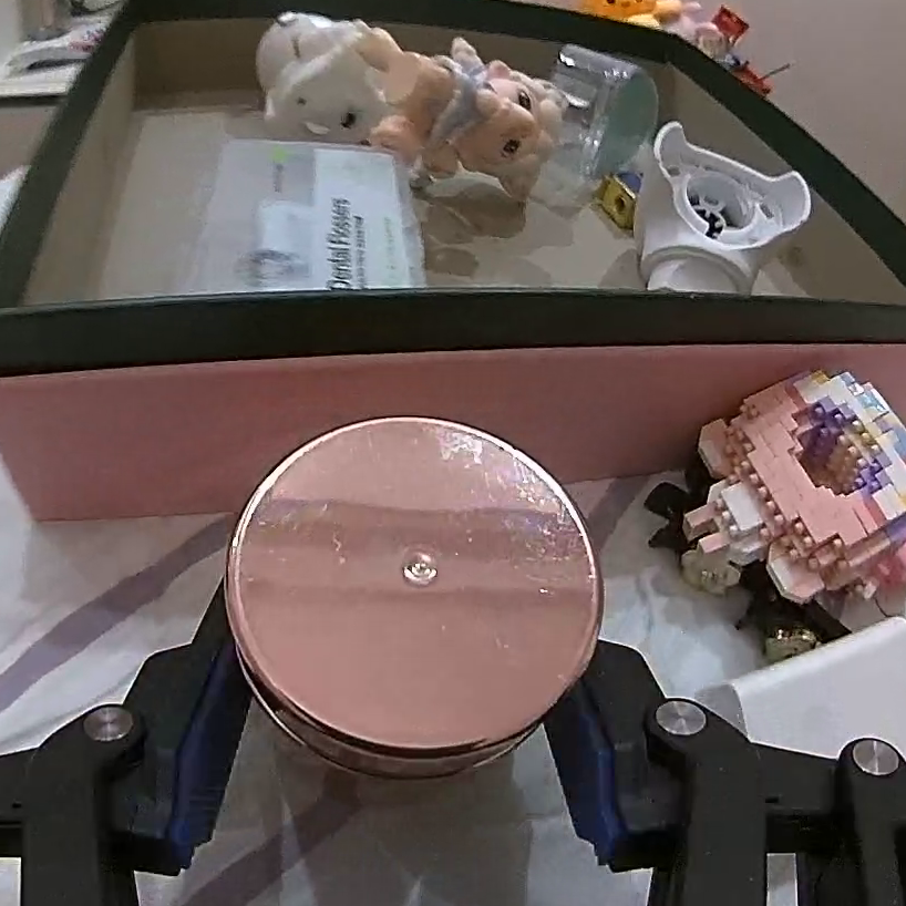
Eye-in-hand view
From the lens, the rose-gold lid at pixel (411, 584) is about 3 in away.
The physical width of the rose-gold lid at pixel (411, 584) comes out to 2 in.
